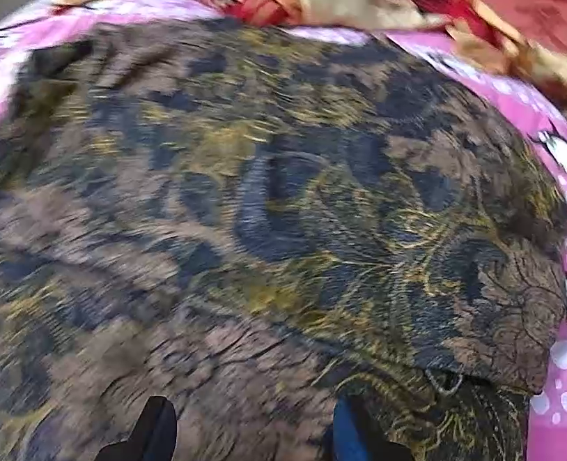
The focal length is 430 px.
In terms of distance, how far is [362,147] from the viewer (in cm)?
26.9

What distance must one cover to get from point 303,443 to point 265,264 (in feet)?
0.313

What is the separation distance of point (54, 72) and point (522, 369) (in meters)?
0.415

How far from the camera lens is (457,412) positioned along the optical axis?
0.610 ft

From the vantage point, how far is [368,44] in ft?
1.067

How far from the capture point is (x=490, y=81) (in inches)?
13.51

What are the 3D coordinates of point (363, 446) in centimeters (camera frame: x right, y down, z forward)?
(1.9, 4.8, 8.7)

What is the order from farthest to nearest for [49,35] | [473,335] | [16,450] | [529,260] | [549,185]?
[49,35] > [549,185] > [529,260] > [473,335] > [16,450]

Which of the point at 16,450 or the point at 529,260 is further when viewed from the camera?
the point at 529,260

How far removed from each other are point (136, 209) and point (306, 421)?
16.3 centimetres

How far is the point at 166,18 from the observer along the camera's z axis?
0.383 metres

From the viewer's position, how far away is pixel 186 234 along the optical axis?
241 millimetres

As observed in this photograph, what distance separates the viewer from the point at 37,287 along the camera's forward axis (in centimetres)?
22.0

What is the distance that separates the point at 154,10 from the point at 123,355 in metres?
0.359

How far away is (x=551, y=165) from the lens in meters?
0.297

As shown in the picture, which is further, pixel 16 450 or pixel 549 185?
pixel 549 185

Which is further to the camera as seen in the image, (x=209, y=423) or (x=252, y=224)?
(x=252, y=224)

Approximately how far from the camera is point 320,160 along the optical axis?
10.49 inches

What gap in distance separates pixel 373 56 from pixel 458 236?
166 millimetres

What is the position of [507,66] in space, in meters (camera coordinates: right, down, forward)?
(0.228, -0.175, 0.375)

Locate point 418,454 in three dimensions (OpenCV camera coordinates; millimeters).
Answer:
(65, 101, 172)

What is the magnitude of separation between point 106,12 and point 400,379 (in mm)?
443

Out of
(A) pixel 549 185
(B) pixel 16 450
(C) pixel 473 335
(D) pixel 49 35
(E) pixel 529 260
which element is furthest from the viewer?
(D) pixel 49 35
